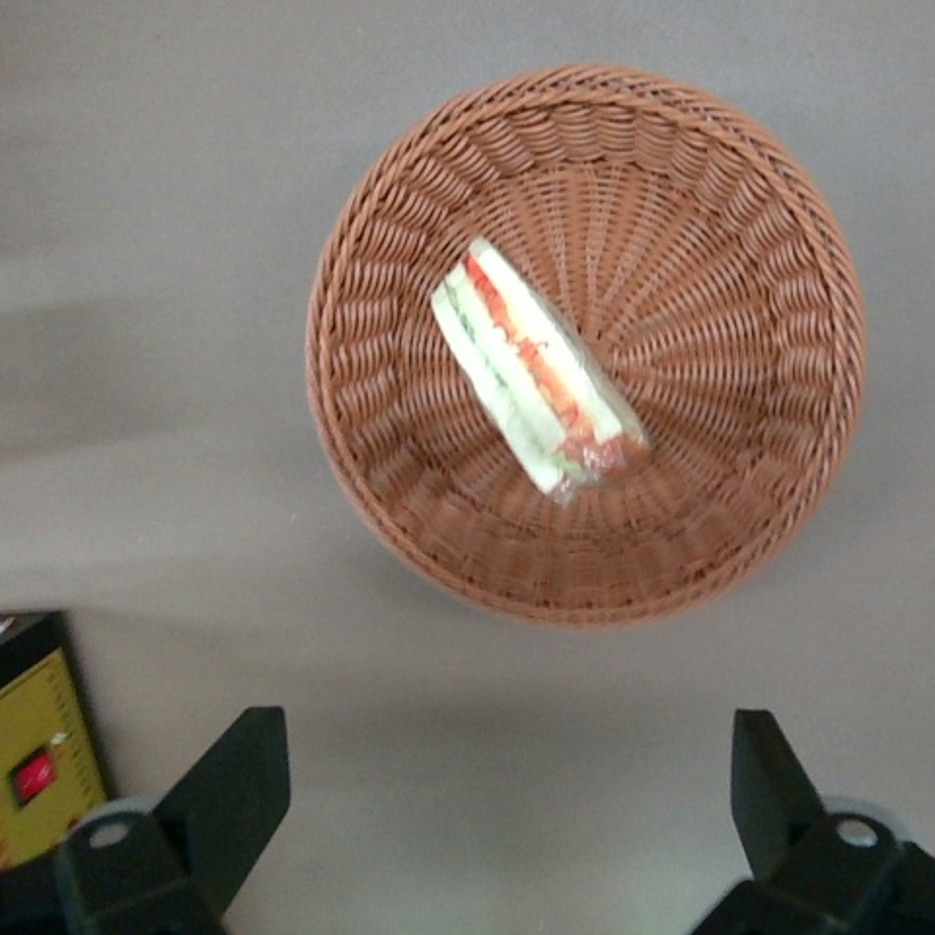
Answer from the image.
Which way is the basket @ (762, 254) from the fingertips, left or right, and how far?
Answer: Right by 11.8cm.
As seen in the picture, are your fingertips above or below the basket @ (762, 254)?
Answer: Below.
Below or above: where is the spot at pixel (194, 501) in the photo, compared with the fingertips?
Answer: Above.
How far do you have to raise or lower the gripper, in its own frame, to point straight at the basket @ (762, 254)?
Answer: Up by 13.1cm.
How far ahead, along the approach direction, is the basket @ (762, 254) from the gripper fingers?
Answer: 27.3cm.
